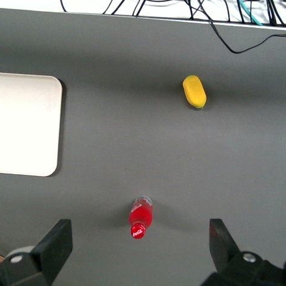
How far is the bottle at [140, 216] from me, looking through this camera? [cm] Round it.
About 49 cm

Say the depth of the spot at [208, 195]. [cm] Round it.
About 62 cm

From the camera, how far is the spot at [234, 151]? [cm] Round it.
About 62 cm

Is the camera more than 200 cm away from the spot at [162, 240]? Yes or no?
No

